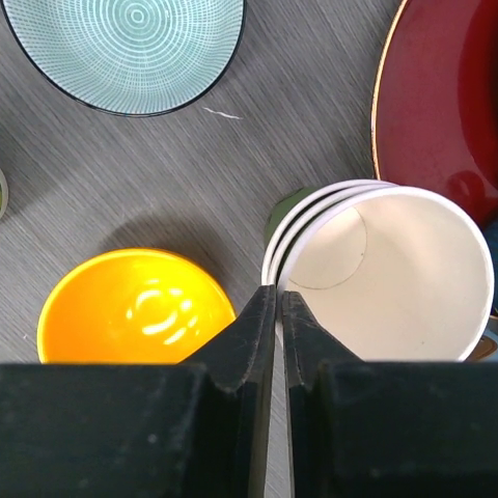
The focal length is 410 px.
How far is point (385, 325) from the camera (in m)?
0.193
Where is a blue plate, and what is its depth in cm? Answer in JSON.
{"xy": [132, 57], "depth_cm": 23.4}
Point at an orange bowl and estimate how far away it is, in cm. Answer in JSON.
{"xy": [134, 305], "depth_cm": 26.3}
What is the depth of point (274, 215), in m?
0.271
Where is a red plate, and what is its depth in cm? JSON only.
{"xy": [439, 130], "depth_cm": 28.5}
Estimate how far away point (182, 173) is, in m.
0.268
